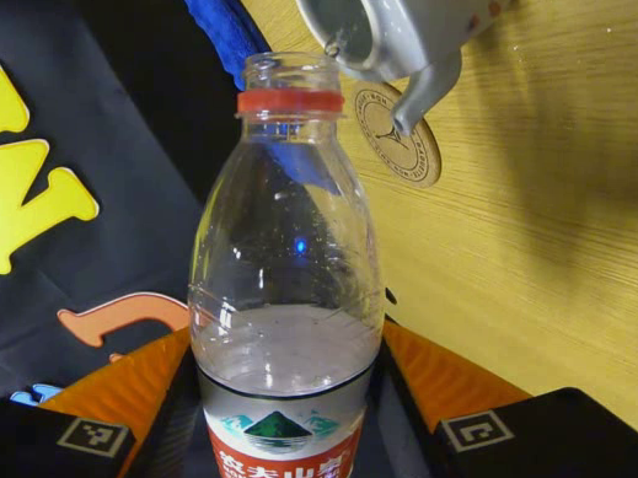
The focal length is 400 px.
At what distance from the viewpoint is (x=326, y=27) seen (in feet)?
0.349

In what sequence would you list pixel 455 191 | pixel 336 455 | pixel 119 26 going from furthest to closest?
pixel 119 26, pixel 455 191, pixel 336 455

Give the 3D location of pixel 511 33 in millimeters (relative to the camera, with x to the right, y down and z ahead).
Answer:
(72, -79, 110)

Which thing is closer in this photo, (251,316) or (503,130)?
(251,316)

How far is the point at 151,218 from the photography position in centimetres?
61.7

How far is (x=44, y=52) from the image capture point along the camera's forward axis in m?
0.426

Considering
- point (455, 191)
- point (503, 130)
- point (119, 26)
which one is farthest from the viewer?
point (119, 26)

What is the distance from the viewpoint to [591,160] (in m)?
0.122

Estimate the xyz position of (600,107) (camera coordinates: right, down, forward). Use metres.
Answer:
(0.097, -0.044, 0.101)

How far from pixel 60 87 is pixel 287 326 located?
600mm

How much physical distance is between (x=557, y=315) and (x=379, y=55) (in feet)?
0.744

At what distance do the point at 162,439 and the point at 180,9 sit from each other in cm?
63.5

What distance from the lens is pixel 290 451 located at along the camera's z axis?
0.110 m

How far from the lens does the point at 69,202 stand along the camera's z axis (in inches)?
22.02

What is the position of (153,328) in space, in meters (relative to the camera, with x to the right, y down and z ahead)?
(-0.325, 0.218, 0.729)

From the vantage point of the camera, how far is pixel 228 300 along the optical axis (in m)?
0.100

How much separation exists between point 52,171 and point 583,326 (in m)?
0.700

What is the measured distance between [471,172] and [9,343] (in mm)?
963

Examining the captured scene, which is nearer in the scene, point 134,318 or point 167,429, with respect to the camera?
point 167,429

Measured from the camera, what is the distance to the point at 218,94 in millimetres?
564

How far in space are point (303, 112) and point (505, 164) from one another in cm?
12.7

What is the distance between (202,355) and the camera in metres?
0.108
